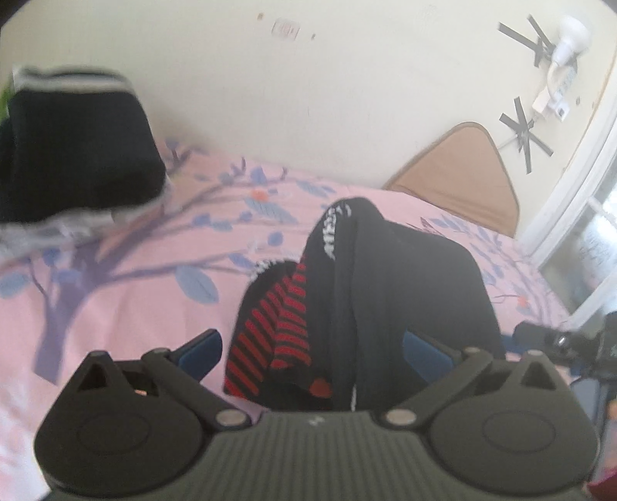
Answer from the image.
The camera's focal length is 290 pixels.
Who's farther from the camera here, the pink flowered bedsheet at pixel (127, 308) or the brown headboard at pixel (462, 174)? The brown headboard
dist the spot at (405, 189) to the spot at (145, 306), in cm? 46.9 centimeters
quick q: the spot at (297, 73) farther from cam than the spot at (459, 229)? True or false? False
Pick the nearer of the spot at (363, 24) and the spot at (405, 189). The spot at (363, 24)
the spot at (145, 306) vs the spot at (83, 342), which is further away The spot at (145, 306)
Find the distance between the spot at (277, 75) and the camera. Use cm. 34.5 centimeters
